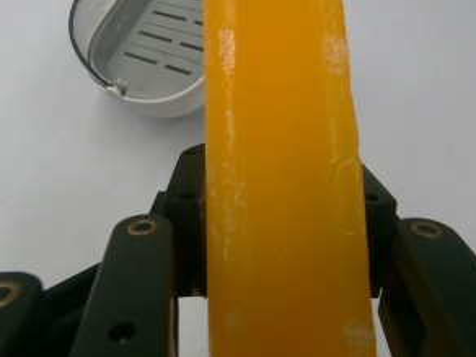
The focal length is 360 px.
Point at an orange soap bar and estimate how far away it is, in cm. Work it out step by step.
Position in the image: (287, 251)
Endpoints: (206, 184), (361, 180)
Apparent size = √((361 - 206)² + (184 - 180)²) = 155 px
Actual size ≈ 3.3 cm
Depth = focal length × actual size / apparent size = 360 × 3.3 / 155 = 7.7 cm
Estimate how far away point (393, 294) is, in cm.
7.7
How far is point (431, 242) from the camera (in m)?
0.072
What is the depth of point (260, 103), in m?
0.077
